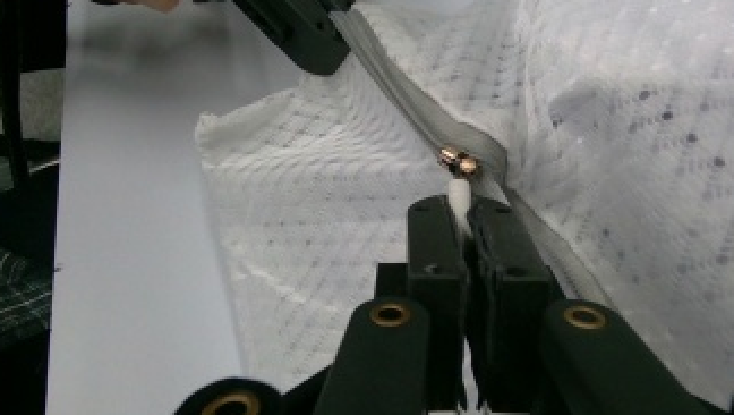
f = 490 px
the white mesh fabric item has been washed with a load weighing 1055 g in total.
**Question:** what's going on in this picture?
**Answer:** a black gripper is holding the pull of a zipper on a white, mesh-like fabric item lying on a white surface, with part of another black gripper near the top.

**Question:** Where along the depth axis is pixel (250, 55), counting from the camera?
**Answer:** 25.9 centimeters

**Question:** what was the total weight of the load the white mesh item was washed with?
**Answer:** the load weighed 1055 g in total.

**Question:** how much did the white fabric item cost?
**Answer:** i can't tell its price from the photo.

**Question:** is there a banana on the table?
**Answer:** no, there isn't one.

